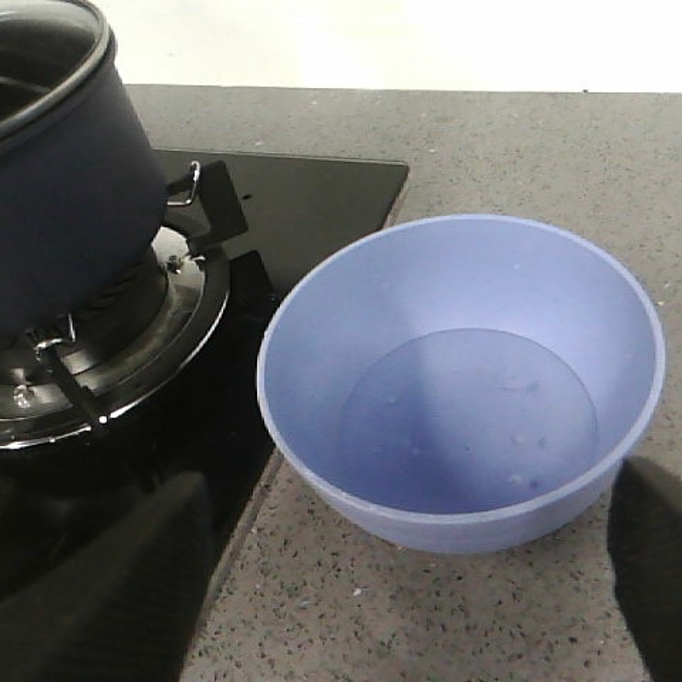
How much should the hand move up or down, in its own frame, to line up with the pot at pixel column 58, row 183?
up 2.7 centimeters
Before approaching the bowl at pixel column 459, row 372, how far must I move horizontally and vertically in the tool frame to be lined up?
right 2.4 centimeters, down 6.2 centimeters
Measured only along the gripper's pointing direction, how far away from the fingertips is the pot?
17.8 centimeters
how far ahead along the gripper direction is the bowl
19.5 centimeters
